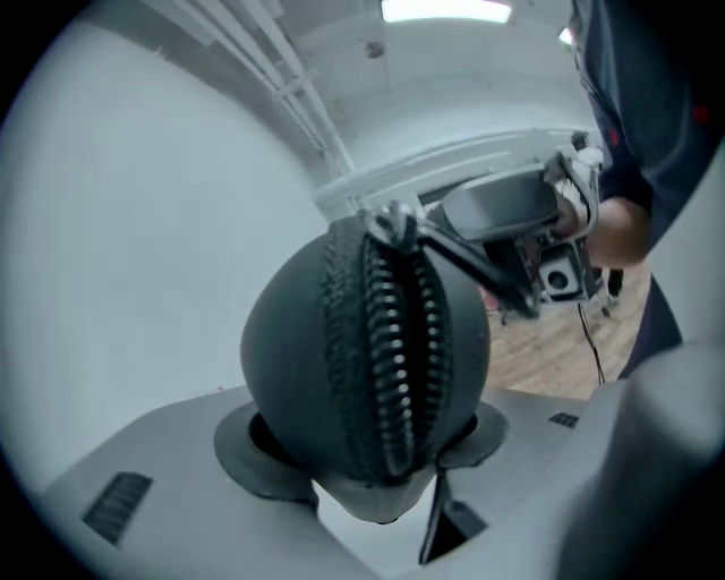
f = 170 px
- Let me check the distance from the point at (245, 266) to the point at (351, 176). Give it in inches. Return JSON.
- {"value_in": 60.5}
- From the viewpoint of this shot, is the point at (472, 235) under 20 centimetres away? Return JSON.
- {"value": true}
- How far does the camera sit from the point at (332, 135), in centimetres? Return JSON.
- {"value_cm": 155.1}
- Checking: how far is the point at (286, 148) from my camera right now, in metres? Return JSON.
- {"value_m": 1.437}
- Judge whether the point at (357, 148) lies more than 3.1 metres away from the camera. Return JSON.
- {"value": false}
